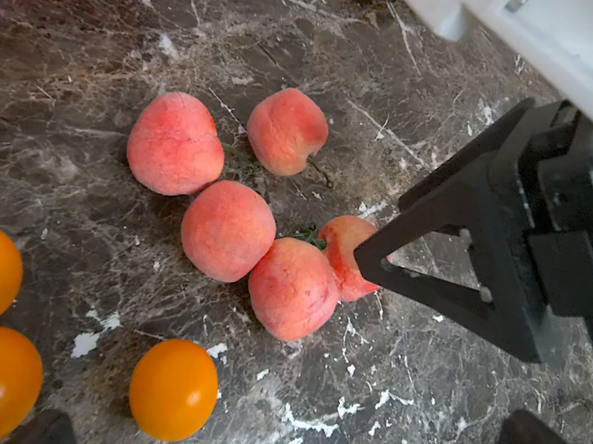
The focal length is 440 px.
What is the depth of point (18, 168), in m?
0.178
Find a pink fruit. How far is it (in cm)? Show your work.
Position in the image: (227, 224)
Opposite edges: (195, 265), (259, 195)
Apparent size = √((259 - 195)² + (265 - 195)²) = 95 px
Real size ≈ 3.9 cm
Depth = focal length × real size / apparent size = 440 × 3.9 / 95 = 18.1 cm
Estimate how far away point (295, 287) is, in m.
0.187
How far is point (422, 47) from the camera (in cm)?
40.3
